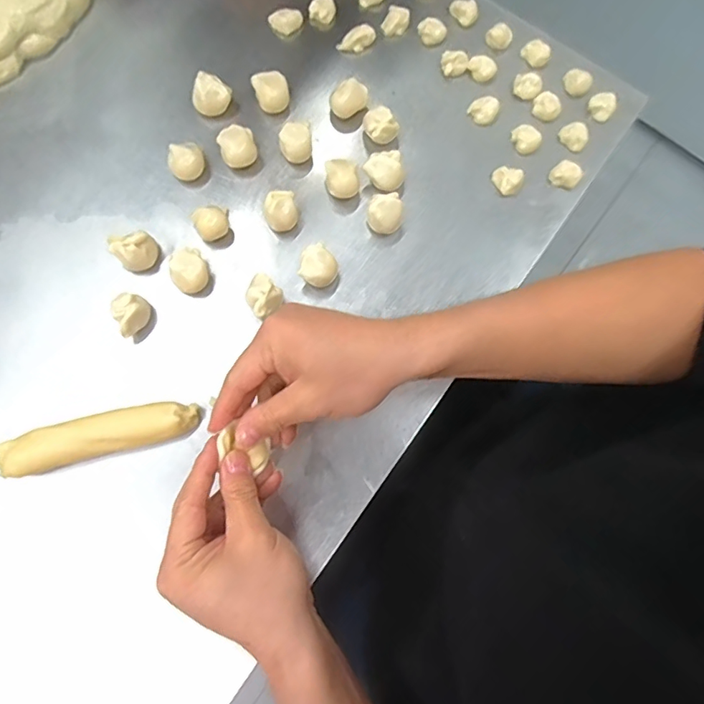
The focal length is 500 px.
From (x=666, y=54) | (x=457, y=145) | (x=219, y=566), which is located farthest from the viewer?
(x=666, y=54)

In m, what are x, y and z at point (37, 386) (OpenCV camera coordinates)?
(-0.268, 0.029, 0.424)

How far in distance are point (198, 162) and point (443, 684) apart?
18.19 inches

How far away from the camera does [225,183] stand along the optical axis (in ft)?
1.588

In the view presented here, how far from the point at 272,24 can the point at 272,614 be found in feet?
1.802

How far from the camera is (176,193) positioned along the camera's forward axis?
479mm

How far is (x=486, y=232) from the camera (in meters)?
0.481

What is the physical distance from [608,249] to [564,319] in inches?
59.58

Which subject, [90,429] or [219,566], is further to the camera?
[90,429]

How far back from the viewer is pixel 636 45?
1.429m

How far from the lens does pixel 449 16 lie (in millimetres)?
529

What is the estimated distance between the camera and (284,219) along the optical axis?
452 millimetres

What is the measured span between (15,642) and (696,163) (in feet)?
6.255

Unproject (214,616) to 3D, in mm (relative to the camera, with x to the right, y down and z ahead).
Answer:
(-83, 161, 302)

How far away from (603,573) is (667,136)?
5.686 ft

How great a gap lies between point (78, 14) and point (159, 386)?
1.319ft

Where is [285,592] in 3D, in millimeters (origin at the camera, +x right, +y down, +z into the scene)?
(-41, 149, 308)

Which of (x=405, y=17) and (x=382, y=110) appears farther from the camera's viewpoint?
(x=405, y=17)

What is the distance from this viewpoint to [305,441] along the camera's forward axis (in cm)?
42.8

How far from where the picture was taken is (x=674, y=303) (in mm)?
329

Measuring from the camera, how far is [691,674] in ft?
0.602

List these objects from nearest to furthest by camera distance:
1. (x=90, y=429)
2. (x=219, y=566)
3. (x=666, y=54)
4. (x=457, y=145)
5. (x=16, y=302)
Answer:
(x=219, y=566)
(x=90, y=429)
(x=16, y=302)
(x=457, y=145)
(x=666, y=54)
